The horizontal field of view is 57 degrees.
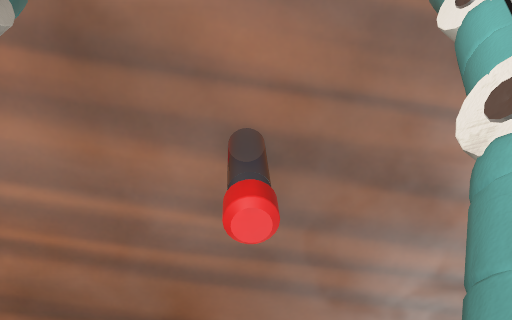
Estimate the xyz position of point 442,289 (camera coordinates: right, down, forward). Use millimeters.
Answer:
(73, 50, 185)

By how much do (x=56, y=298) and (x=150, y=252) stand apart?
0.138ft

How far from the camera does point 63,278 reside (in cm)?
17.5

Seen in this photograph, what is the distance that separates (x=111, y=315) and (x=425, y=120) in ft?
0.445

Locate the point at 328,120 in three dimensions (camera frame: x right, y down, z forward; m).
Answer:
(0.023, -0.013, 0.152)

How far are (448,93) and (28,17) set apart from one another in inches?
5.00

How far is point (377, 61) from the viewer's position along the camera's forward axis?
0.472ft

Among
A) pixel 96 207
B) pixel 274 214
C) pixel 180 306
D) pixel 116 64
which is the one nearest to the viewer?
pixel 274 214

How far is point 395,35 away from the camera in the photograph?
5.53 inches

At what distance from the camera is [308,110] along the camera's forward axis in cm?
15.0

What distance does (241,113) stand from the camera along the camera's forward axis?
149 mm

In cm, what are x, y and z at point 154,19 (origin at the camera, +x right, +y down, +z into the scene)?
(-2.9, -4.0, 13.6)

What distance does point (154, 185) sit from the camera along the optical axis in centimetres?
15.9

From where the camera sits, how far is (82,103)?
0.146 metres

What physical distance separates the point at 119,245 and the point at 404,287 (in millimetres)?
109

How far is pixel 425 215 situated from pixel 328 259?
3.8 cm

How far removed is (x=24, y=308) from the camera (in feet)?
0.591

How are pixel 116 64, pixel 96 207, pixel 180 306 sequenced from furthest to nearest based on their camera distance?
pixel 180 306, pixel 96 207, pixel 116 64

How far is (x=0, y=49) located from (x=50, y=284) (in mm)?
87

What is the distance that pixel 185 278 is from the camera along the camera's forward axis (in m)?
0.177

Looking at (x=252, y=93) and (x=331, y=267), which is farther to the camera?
(x=331, y=267)

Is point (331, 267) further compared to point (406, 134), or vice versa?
point (331, 267)

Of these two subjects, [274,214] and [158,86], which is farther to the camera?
[158,86]
